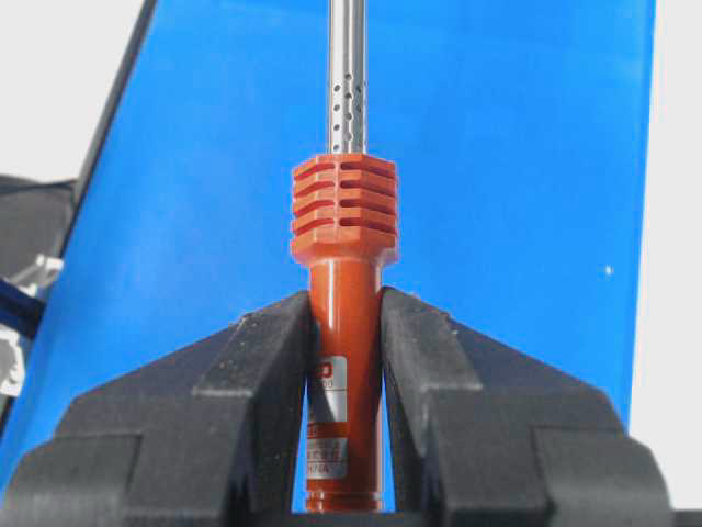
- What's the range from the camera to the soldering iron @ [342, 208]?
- The depth is 15.0 cm.
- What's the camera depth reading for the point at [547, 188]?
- 33.8 cm or so.
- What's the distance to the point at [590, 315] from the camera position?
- About 31.5 cm.
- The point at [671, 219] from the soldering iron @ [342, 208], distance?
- Around 23.1 cm, point to point.
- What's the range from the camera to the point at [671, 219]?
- 32.6 cm or so.
